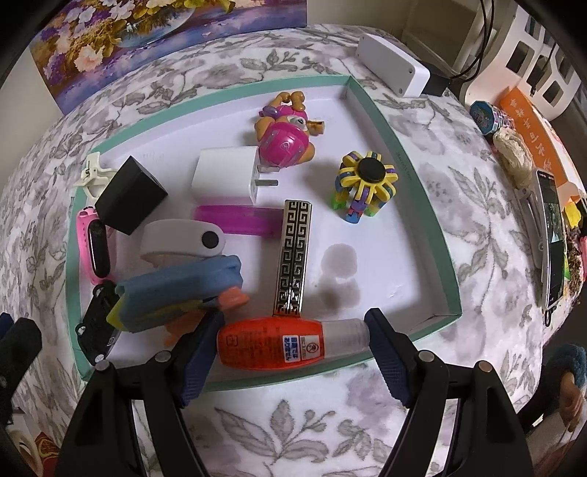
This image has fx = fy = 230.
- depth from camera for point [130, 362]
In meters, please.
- 0.130 meters
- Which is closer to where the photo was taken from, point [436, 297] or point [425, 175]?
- point [436, 297]
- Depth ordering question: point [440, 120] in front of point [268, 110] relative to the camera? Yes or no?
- no
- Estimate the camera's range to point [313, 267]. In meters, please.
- 0.149 meters
